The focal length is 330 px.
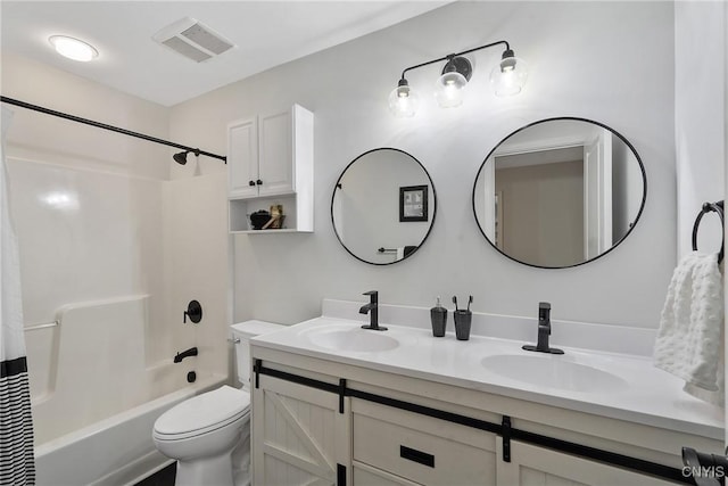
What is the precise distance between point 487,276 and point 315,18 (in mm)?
1595

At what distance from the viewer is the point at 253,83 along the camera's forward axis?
229 cm

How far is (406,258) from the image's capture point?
1.70 metres

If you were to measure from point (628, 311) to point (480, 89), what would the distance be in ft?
3.70

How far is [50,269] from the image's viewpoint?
81.2 inches

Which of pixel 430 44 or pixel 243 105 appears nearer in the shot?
pixel 430 44

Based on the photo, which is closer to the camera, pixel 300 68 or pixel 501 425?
pixel 501 425

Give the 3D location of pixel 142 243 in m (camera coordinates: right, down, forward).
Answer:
(-1.74, 0.00, 2.56)

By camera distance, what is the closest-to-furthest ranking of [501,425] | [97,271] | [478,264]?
[501,425], [478,264], [97,271]

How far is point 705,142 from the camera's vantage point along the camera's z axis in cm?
90

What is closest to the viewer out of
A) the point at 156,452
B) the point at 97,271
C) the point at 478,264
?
the point at 478,264

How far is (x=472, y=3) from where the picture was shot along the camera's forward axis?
5.13ft

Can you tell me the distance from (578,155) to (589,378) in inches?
34.5

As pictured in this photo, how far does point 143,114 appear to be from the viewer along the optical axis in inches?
104

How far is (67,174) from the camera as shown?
216 centimetres

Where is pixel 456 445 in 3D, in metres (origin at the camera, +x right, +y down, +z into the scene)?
(0.29, 0.64, 1.03)

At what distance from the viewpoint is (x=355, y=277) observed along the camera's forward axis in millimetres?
1850

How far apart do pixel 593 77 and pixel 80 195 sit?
3016mm

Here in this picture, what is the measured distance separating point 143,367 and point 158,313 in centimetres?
40

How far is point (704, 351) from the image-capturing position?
78 centimetres

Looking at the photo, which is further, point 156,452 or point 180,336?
point 180,336

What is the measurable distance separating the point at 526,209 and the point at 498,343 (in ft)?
1.96

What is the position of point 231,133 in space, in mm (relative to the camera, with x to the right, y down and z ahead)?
(-850, -700, 2090)
